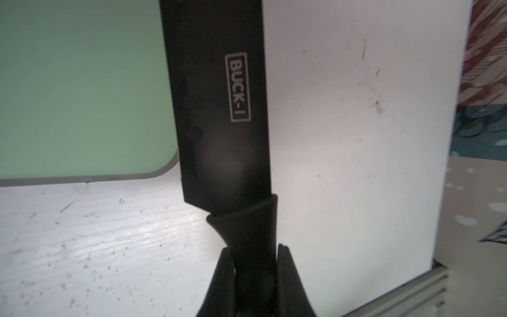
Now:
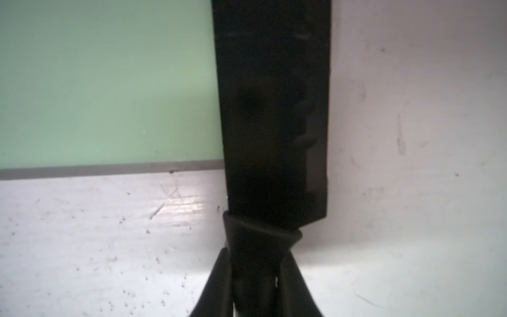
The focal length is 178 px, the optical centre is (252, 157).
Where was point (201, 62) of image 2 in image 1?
[111, 111]
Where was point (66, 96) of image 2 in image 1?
out of view
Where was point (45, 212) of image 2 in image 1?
out of view
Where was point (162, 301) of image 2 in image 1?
[64, 285]
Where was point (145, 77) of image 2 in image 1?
[70, 116]
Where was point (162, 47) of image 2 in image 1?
[84, 101]
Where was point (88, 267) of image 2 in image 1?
out of view
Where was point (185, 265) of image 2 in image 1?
[90, 247]
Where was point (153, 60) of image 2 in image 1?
[76, 108]
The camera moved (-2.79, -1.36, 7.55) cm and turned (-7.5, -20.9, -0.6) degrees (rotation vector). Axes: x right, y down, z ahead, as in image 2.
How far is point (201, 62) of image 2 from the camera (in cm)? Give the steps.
Same point in image 1: (111, 111)
Lens distortion: small, but non-square pixels can throw off triangulation
Depth by eye ≈ 7.0 cm
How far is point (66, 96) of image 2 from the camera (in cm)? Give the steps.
Same point in image 1: out of view, so can't triangulate
Depth by eye ≈ 7.2 cm
